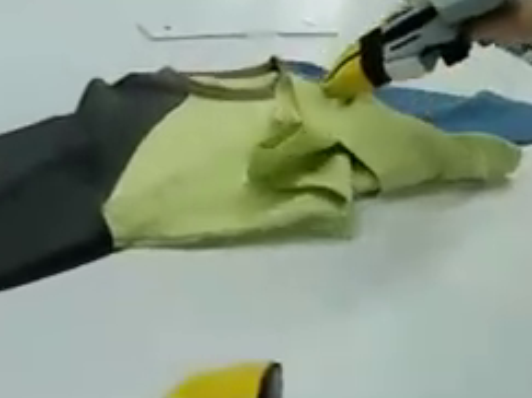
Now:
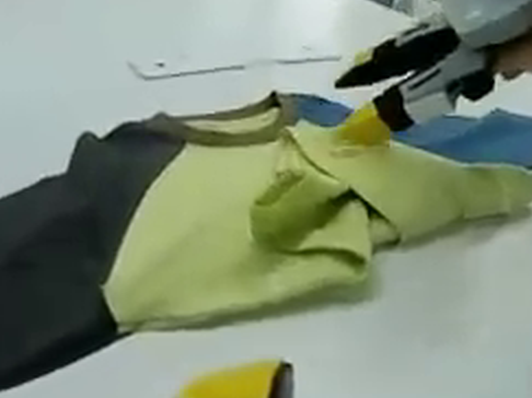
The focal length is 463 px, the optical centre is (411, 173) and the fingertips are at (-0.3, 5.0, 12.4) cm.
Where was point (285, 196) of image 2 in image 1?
[281, 144]
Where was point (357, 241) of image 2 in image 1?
[340, 184]
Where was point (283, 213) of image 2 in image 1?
[276, 158]
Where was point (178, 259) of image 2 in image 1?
[174, 189]
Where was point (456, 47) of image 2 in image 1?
[434, 17]
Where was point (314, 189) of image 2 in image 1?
[306, 140]
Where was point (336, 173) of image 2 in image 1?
[324, 126]
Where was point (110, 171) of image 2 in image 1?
[115, 114]
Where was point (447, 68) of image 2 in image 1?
[425, 35]
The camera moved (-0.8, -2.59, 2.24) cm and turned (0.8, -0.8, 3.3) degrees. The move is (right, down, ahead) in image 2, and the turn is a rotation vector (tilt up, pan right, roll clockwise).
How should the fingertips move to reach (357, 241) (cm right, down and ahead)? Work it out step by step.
Match in image 1: (340, 184)
Lens distortion: small
With the camera's turn undone = (340, 184) rotated by (-0.8, 0.8, -3.3) degrees = (348, 194)
Parallax in y = 194 - 241 = -47 px
Pixels from centre = 194 - 173 = 21 px
Depth = (focal length · move down - pixels from centre · move ahead) / parallax = (463 · (-2.59) - 21 · 2.24) / (-47) = (-1199.17 - 47.04) / (-47) = -1246.21 / (-47) = 26.5 cm
Right of the camera = (x - centre x) · depth / focal length = (357 - 411) · 26.5 / 463 = -3.1 cm
Down from the camera = (y - centre y) · depth / focal length = (241 - 173) · 26.5 / 463 = 3.9 cm
From the fingertips = (right, down, depth) - fingertips = (-3.1, 3.9, 26.5) - (-0.3, 5.0, 12.4) = (-2.8, -1.1, 14.1) cm
If I closed now, would that point be between the fingertips? no
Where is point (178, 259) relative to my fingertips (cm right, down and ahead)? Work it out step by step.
Match in image 1: (174, 189)
Lens distortion: too large to triangulate
Depth ≈ 22.2 cm
Right of the camera ≈ -12.4 cm
Down from the camera ≈ 4.6 cm
From the fingertips = (right, down, depth) - fingertips = (-12.4, 4.6, 22.2) - (-0.3, 5.0, 12.4) = (-12.1, -0.4, 9.8) cm
If I closed now, would that point be between the fingertips? no
